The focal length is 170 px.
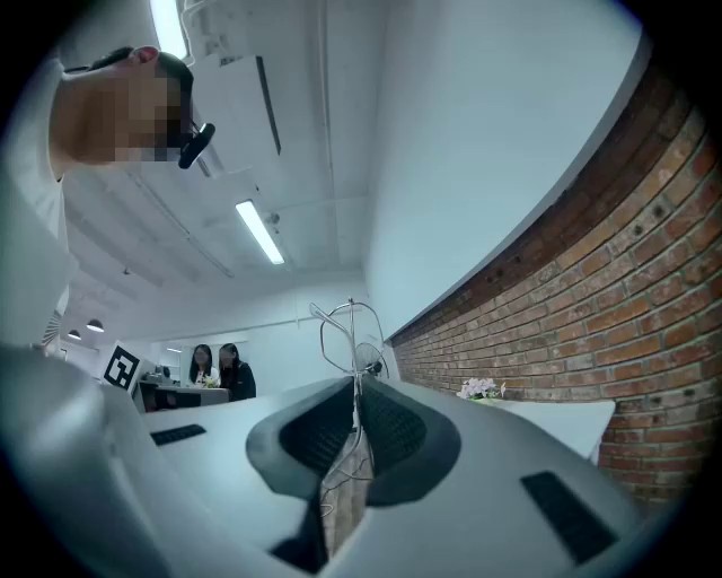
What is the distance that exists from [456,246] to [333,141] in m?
1.689

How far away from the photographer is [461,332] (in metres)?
1.009

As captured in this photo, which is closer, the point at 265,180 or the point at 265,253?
the point at 265,180

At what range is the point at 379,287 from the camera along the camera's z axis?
2.443m

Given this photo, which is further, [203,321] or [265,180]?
[203,321]

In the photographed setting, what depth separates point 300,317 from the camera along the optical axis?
319.5 centimetres

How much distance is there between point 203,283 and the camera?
3.402m

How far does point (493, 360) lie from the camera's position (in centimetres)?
74.6

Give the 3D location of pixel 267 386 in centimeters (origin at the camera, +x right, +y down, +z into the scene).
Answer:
(-171.0, 178.5, 271.0)

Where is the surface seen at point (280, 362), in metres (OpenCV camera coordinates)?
(-1.486, 1.349, 2.888)

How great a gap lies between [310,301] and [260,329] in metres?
1.183

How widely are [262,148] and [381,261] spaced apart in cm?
173.4

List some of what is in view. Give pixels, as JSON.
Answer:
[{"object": "glasses", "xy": [196, 147]}]

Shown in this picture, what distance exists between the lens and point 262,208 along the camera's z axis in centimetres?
204.4

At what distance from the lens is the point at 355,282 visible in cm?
351.4

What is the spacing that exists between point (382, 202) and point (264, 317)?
9.981ft

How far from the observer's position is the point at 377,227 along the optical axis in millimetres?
1986

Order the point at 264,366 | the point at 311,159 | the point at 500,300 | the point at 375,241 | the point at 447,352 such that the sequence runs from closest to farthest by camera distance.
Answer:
the point at 500,300, the point at 447,352, the point at 311,159, the point at 375,241, the point at 264,366
